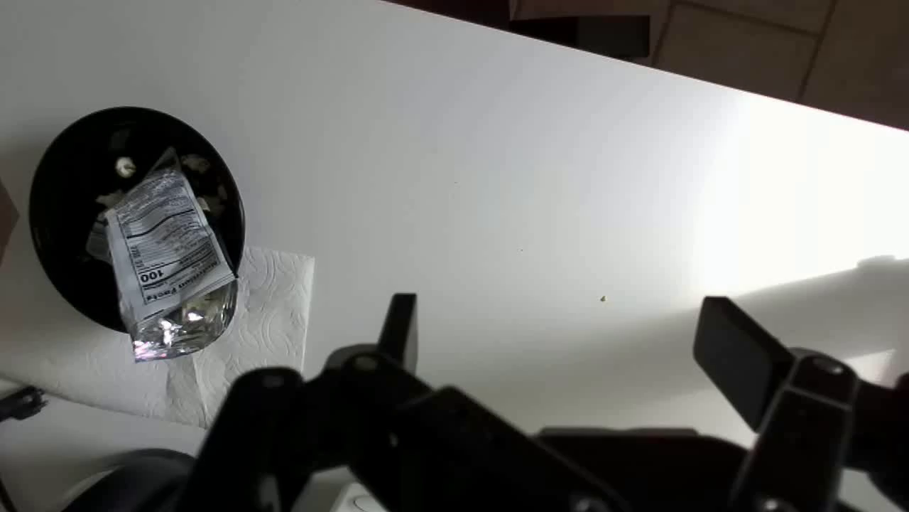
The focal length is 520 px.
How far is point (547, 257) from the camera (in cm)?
44.3
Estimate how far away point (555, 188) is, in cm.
43.4
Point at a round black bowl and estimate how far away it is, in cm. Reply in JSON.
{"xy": [64, 220], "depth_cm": 45.4}
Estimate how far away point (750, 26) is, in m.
1.148
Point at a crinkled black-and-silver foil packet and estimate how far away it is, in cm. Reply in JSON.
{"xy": [170, 246], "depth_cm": 41.6}
